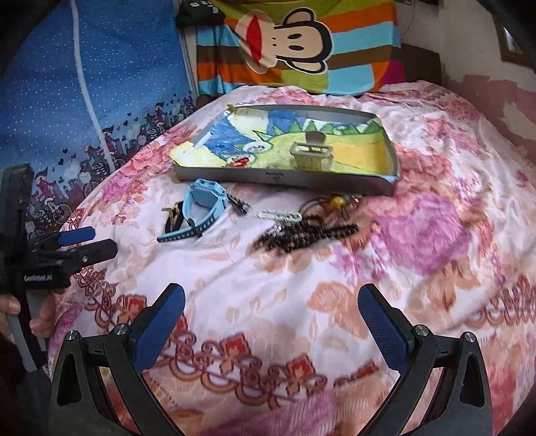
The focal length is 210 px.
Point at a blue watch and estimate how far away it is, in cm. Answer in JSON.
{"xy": [209, 194], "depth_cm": 25.0}
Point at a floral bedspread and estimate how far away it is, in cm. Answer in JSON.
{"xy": [272, 348], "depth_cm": 12.8}
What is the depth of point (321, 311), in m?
0.147
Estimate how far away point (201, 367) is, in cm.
11.3
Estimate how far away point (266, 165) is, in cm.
31.4
